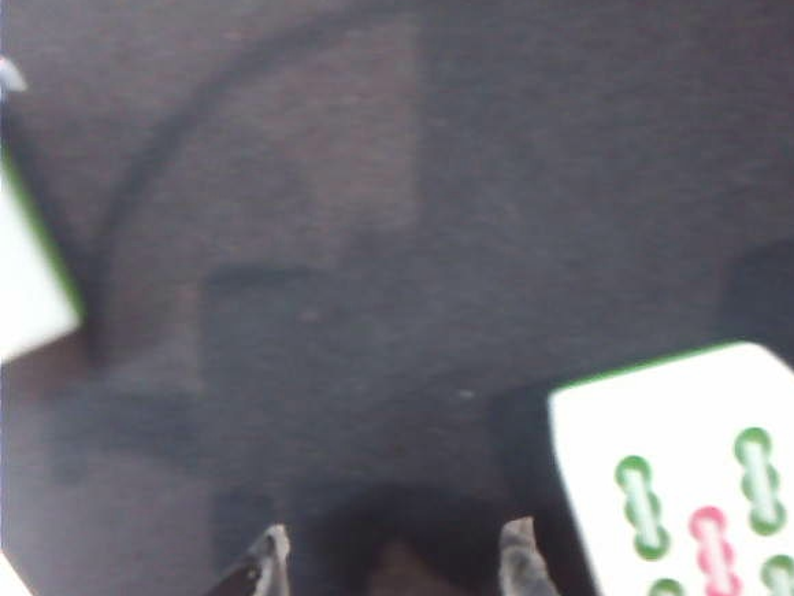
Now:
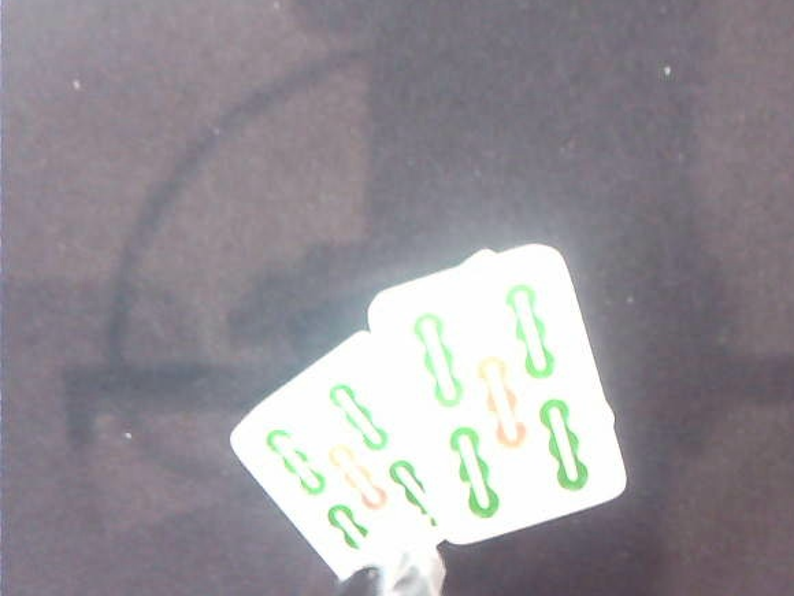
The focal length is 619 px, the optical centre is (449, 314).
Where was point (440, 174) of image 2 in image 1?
out of view
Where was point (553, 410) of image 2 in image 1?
moved
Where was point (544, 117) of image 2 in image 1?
out of view
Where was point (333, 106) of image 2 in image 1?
out of view
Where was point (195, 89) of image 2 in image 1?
out of view
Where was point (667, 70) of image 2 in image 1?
out of view
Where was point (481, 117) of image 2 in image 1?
out of view
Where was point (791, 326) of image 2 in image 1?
out of view
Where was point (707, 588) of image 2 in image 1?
out of view
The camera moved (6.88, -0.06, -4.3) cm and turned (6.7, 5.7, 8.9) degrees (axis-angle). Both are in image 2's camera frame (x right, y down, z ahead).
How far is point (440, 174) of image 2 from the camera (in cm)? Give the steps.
In image 1: out of view, so can't triangulate
Depth ≈ 14.1 cm
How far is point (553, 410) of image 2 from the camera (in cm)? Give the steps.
In image 1: it moved, so can't triangulate
Depth ≈ 10.4 cm
